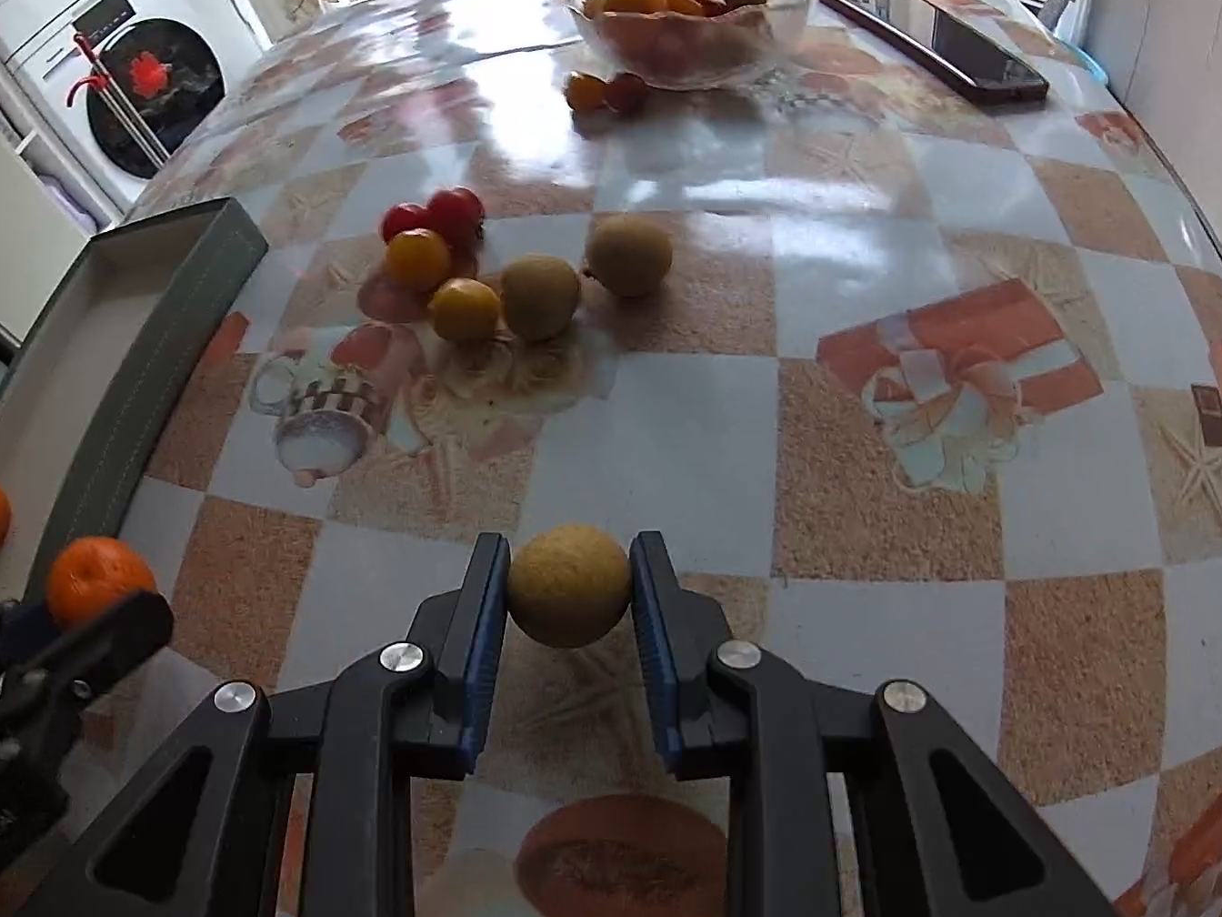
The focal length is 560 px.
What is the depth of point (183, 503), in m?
0.183
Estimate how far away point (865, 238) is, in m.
0.169
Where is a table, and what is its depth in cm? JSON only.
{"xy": [854, 428], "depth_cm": 13.9}
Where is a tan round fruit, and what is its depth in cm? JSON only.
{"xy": [569, 587], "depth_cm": 10.6}
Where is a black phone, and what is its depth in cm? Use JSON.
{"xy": [936, 36], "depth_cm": 21.6}
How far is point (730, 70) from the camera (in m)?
0.216
